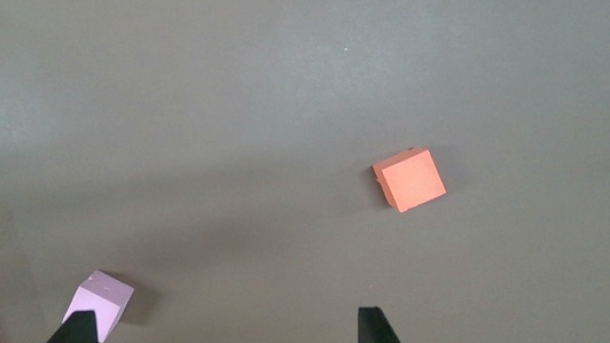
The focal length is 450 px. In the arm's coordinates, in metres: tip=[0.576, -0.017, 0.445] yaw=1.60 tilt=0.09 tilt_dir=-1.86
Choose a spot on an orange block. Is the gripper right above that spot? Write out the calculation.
Orange block: at (407, 174)
Spot straight below the gripper: (275, 167)
Gap right in the picture ≈ 0.164 m
Gap up in the picture ≈ -0.002 m
Picture right, in the arm's axes = (cos(yaw), sin(yaw)) = (cos(1.60), sin(1.60)) = (-0.029, 1.000)
Picture up, in the arm's axes = (-sin(yaw), cos(yaw)) = (-1.000, -0.029)
Move = gap right × picture right + gap up × picture up = 0.164 × (-0.029, 1.000) + (-0.002) × (-1.000, -0.029) = (-0.003, 0.164) m
Target = tip + move = (0.576, -0.017) + (-0.003, 0.164) = (0.573, 0.147) m
Length of the move = √((-0.003)² + 0.164²) = 0.164 m
Lined up (within 0.02 m)? 0.164 ≥ 0.02, so no
